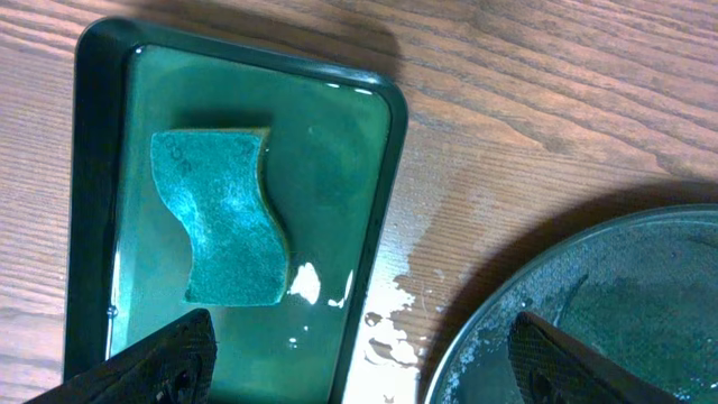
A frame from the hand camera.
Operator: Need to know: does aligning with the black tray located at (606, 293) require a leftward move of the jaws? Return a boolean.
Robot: false
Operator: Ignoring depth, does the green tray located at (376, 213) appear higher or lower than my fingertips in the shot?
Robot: higher
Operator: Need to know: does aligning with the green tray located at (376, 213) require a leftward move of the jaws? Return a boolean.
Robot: false
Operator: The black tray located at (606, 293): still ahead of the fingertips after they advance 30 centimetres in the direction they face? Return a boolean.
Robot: false
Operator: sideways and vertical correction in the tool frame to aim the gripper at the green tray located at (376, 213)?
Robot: right by 1.1 centimetres and down by 4.2 centimetres
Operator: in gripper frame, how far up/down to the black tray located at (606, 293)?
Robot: down by 10.3 centimetres
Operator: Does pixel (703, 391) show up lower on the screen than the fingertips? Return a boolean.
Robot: true
